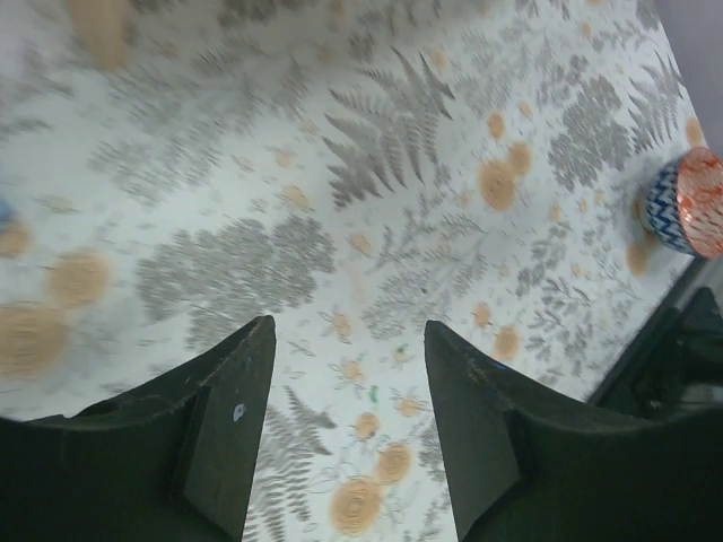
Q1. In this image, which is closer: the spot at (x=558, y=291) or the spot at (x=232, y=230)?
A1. The spot at (x=232, y=230)

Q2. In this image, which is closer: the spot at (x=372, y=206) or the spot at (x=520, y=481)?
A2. The spot at (x=520, y=481)

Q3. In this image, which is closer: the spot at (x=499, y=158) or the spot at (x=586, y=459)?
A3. The spot at (x=586, y=459)

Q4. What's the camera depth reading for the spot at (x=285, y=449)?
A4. ~29.7 centimeters

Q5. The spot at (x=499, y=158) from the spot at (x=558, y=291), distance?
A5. ~14.2 centimeters

